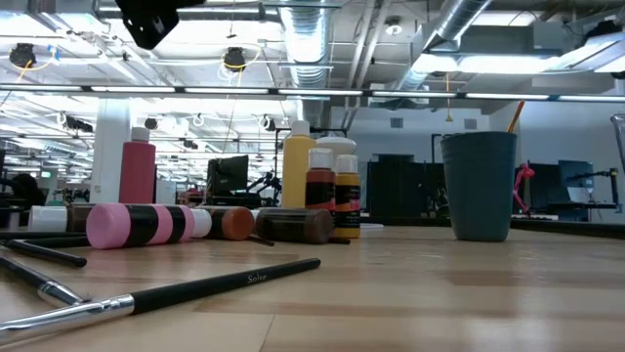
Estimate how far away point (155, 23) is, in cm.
33.6
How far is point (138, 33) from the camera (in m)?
0.315
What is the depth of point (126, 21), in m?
0.305
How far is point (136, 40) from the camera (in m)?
0.329
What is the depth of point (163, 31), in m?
0.338
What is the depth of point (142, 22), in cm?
33.0
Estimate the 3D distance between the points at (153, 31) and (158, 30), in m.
0.007
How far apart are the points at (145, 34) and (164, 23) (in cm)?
3.1
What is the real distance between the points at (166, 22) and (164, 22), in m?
0.002
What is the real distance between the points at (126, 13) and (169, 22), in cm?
4.6
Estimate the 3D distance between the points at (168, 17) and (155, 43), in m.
0.037
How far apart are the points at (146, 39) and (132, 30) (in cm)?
1.4
